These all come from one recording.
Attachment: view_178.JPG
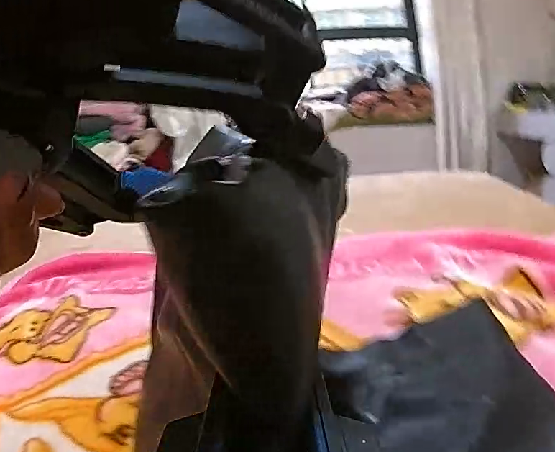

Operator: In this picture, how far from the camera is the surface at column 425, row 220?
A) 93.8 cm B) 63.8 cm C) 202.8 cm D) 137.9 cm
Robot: A
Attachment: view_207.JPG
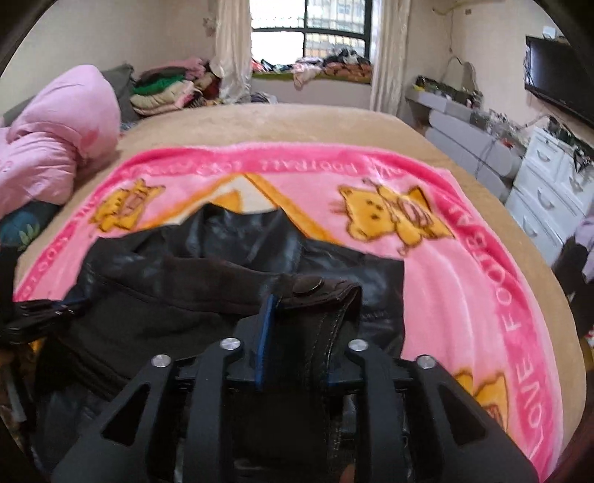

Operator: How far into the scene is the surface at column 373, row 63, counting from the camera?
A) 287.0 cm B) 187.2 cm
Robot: B
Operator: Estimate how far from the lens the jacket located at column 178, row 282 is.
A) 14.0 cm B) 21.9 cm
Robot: B
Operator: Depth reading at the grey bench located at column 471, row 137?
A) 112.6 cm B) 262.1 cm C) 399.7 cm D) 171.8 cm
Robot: A
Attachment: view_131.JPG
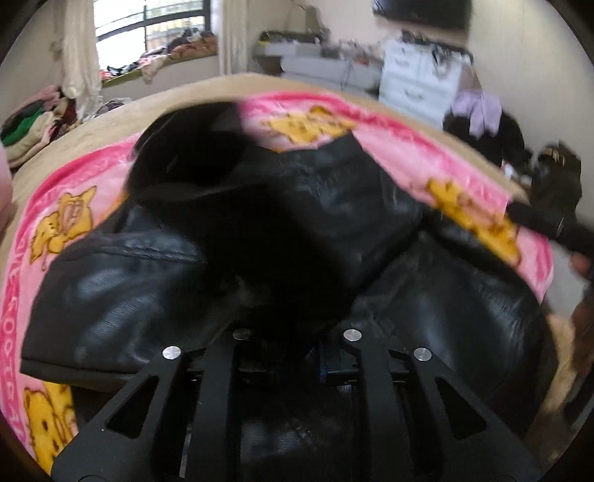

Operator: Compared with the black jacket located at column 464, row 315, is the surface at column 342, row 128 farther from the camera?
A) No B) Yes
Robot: B
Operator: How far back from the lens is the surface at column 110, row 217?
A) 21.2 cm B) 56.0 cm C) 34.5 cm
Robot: A
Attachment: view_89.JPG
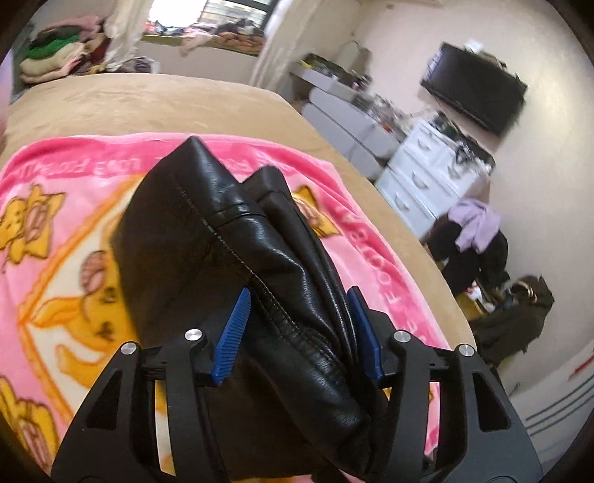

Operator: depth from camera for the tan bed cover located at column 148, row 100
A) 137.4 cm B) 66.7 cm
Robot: B
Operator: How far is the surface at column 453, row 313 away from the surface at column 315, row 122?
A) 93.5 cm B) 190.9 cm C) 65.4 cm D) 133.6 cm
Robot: B
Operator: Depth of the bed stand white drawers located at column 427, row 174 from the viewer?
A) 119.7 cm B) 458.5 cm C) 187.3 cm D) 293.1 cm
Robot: A
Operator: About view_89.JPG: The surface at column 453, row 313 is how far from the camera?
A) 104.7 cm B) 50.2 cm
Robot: B
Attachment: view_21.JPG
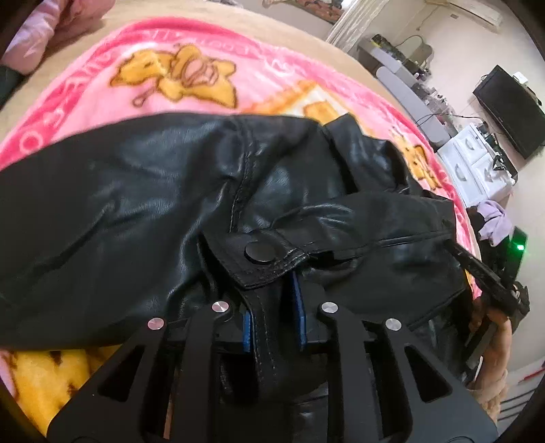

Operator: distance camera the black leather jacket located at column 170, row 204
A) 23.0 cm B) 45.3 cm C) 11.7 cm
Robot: C
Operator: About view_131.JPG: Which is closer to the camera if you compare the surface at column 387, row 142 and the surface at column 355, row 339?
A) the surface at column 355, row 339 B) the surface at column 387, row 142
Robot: A
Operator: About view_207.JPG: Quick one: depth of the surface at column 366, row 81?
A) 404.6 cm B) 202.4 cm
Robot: B
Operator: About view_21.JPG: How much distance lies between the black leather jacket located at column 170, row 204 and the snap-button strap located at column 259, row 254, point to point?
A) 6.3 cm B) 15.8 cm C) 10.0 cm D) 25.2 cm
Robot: A
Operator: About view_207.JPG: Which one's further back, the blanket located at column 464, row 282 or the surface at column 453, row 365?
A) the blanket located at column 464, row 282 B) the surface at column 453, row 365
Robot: A
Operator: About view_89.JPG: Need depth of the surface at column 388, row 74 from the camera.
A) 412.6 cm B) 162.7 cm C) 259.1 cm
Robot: B
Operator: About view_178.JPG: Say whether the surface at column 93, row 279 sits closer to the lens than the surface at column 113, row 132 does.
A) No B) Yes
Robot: B
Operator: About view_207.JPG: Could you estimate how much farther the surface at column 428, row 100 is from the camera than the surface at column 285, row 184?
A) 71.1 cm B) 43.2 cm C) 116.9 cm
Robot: C
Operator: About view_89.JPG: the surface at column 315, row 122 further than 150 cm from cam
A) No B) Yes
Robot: B
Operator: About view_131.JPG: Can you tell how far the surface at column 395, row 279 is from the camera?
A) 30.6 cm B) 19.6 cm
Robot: B
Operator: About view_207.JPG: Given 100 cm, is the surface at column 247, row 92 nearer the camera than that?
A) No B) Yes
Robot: A
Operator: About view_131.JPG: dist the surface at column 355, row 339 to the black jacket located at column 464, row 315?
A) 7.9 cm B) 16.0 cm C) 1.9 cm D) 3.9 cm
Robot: B
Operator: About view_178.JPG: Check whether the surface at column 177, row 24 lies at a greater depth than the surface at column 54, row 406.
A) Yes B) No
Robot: B
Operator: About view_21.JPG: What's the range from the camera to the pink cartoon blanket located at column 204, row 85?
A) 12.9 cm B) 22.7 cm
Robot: B
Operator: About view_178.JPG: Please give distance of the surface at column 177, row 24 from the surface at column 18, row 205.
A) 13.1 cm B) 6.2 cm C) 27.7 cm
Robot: B
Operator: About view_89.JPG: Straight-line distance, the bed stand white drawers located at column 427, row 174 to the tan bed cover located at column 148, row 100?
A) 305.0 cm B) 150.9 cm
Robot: B
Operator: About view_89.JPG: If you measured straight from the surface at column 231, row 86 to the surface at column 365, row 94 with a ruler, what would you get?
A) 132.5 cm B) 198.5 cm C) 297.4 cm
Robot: A
